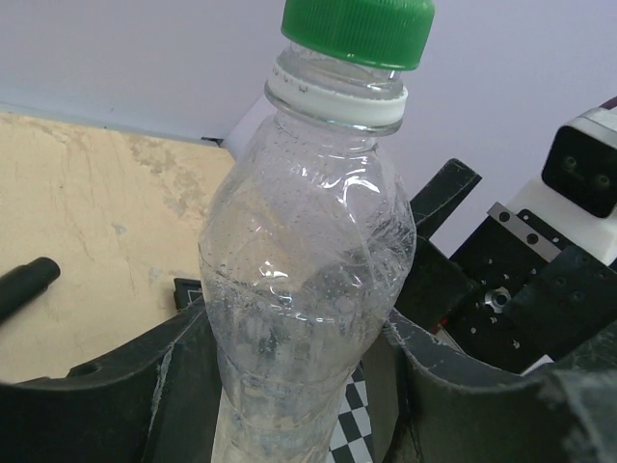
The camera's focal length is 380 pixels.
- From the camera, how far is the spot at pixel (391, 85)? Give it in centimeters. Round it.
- Roughly 8cm.
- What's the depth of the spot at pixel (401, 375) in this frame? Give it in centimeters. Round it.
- Somewhere near 8cm.
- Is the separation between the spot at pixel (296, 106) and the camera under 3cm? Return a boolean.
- false
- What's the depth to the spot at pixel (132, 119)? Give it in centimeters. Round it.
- 61cm from the camera.
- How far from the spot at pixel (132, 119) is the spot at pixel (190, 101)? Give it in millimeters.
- roughly 105mm
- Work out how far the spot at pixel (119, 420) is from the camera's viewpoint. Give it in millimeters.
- Depth: 60mm.
